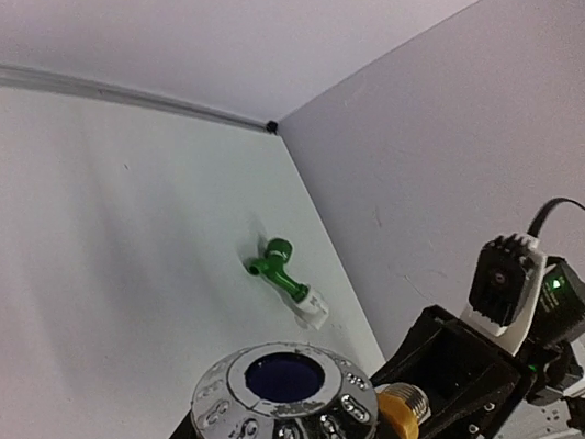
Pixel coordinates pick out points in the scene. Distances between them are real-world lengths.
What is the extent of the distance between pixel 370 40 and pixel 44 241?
0.66 m

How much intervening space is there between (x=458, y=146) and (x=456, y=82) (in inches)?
5.31

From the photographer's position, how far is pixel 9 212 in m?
0.26

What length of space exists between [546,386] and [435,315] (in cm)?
15.2

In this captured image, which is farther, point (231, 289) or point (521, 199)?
point (521, 199)

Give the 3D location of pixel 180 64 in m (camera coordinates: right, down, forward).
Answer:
(-0.165, -0.230, 0.505)

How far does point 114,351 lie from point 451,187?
66.5cm

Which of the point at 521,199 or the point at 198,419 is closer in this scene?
the point at 198,419

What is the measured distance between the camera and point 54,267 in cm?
28.0

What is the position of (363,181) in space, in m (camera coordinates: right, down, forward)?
(0.153, -0.081, 0.791)

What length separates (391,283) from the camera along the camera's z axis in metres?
0.78

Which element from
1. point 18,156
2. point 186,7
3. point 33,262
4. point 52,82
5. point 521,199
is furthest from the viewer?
point 521,199

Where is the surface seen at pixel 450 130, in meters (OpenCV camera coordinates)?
(0.323, -0.184, 0.705)

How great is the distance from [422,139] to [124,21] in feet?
1.95

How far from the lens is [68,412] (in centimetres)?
23.0

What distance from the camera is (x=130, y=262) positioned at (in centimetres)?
35.6

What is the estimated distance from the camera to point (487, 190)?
68.1 cm

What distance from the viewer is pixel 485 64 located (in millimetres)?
657

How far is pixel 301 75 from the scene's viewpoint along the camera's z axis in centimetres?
70.2

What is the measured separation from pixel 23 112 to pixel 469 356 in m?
0.46

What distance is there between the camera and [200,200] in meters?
0.50

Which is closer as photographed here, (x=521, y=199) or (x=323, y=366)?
(x=323, y=366)

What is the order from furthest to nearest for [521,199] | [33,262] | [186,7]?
[521,199] > [186,7] > [33,262]
